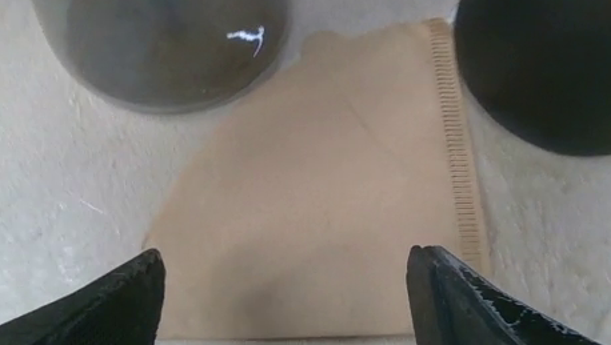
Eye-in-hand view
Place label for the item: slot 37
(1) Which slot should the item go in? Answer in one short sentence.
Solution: The item should go in slot 37.
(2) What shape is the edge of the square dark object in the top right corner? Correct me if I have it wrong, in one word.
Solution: Curved
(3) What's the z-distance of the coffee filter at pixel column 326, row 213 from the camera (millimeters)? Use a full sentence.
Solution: Relative to the camera, the coffee filter at pixel column 326, row 213 sits at a depth of 195 millimeters.
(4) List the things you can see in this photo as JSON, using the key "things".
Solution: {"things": ["paper filter", "grey object at top left", "dark object at top right", "two gripper fingers", "light surface"]}
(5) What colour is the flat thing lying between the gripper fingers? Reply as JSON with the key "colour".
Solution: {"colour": "brown"}
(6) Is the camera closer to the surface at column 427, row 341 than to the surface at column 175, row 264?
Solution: yes
